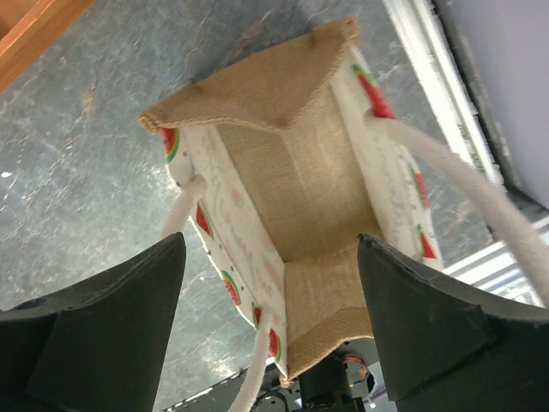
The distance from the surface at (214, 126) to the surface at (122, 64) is 0.10 m.
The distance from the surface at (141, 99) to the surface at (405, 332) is 0.30 m.
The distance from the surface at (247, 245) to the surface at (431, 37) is 0.27 m.
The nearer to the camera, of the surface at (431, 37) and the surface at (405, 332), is the surface at (405, 332).
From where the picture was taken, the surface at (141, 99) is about 0.31 m away.
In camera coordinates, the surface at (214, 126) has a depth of 0.32 m.
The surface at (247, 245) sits 0.29 m from the camera.
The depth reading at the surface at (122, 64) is 0.30 m.
